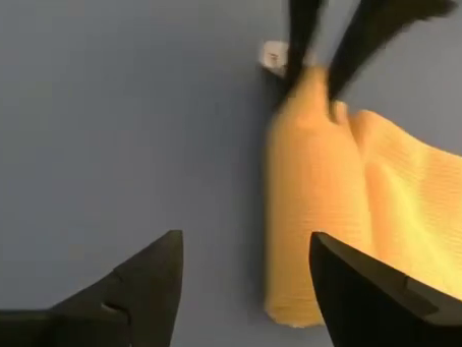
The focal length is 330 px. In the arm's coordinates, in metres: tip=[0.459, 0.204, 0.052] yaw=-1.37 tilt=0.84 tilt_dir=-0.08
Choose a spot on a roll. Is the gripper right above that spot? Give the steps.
Roll: at (302, 204)
Spot straight below the gripper: (205, 269)
Error right in the picture ≈ 0.043 m
Error up in the picture ≈ 0.030 m
Picture right, in the arm's axes = (cos(yaw), sin(yaw)) = (cos(-1.37), sin(-1.37)) = (0.199, -0.980)
Picture up, in the arm's axes = (-sin(yaw), cos(yaw)) = (0.980, 0.199)
Move = error right × picture right + error up × picture up = 0.043 × (0.199, -0.980) + 0.030 × (0.980, 0.199) = (0.038, -0.036) m
Goal = tip + move = (0.459, 0.204) + (0.038, -0.036) = (0.497, 0.168) m
Length of the move = √(0.038² + (-0.036)²) = 0.052 m
Lined up (within 0.02 m)? 0.052 ≥ 0.02, so no
